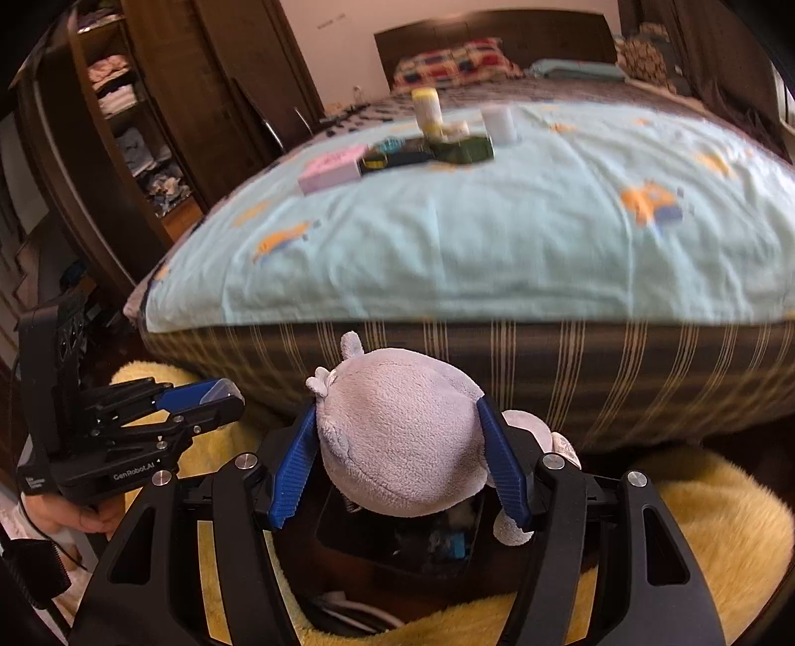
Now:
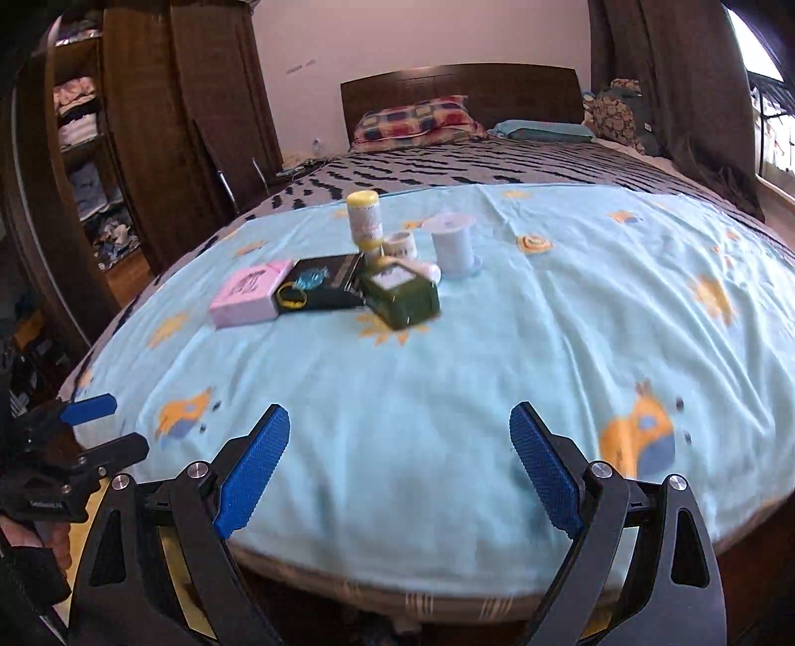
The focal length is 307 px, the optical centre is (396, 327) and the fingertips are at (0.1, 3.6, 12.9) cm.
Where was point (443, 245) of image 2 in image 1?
[491, 123]
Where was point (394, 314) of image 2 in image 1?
[459, 154]
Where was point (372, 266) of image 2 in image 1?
[436, 140]
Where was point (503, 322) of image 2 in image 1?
[542, 158]
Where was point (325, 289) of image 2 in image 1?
[401, 153]
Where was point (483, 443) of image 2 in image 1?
[537, 198]
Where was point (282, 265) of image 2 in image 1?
[360, 147]
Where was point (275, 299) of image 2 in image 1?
[360, 163]
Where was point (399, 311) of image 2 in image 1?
[464, 151]
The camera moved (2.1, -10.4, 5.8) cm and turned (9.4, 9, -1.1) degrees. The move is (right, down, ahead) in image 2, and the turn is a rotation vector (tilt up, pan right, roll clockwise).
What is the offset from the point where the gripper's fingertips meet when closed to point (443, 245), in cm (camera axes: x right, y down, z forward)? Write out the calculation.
In image 1: (491, 123)
Lens distortion: too large to triangulate
Estimated depth ≈ 24.6 cm
Right of the camera ≈ 3.9 cm
Down from the camera ≈ -6.8 cm
From the fingertips = (right, down, depth) - fingertips = (3.9, -6.8, 24.6) - (0.1, 3.6, 12.9) = (3.8, -10.4, 11.7) cm
Is that point where the fingertips would close? no
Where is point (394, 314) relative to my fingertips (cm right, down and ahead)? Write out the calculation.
In image 1: (459, 154)
Lens distortion: too large to triangulate
Estimated depth ≈ 21.1 cm
Right of the camera = (x - centre x) · depth / focal length = (394 - 396) · 21.1 / 307 = -0.1 cm
Down from the camera = (y - centre y) · depth / focal length = (314 - 327) · 21.1 / 307 = -0.9 cm
From the fingertips = (right, down, depth) - fingertips = (-0.1, -0.9, 21.1) - (0.1, 3.6, 12.9) = (-0.2, -4.5, 8.2) cm
Is that point where the fingertips would close? no
